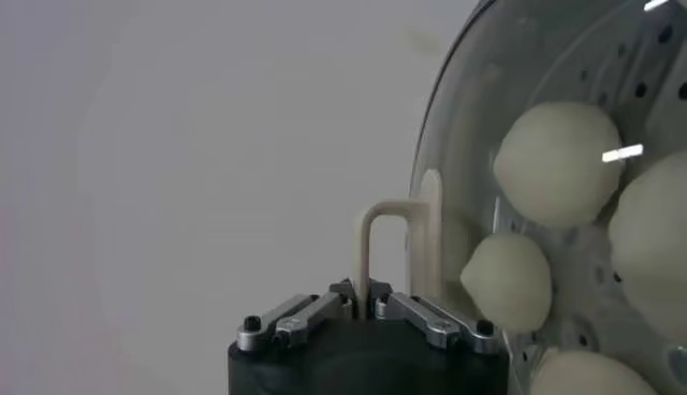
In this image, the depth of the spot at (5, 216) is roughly 52.7 centimetres.
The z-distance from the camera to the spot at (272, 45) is 58.2 centimetres.
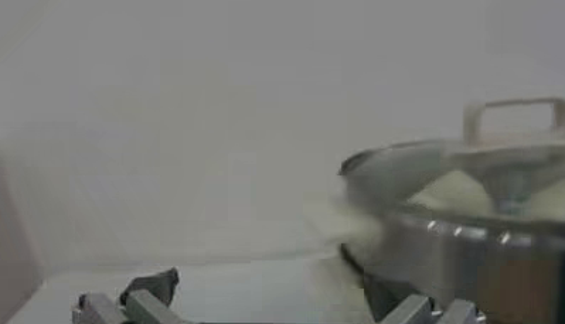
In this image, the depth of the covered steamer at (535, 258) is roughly 27.4 centimetres.
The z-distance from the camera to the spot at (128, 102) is 71.2 centimetres.
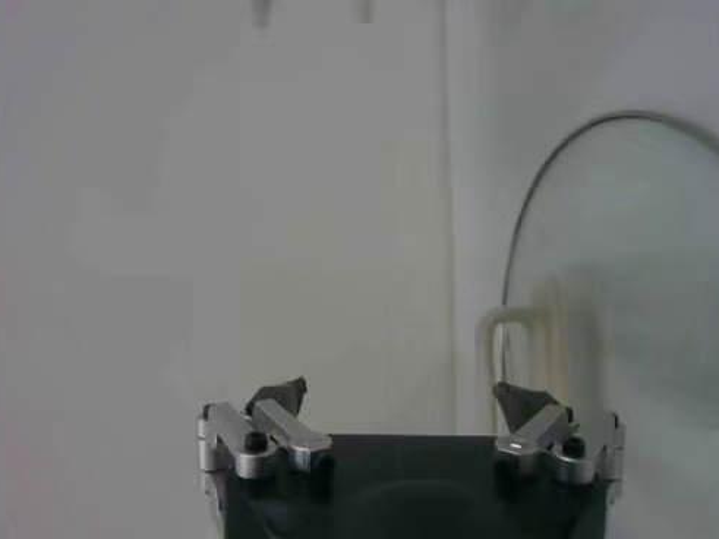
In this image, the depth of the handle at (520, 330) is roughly 37.0 centimetres.
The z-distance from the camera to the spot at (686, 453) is 20.6 centimetres.
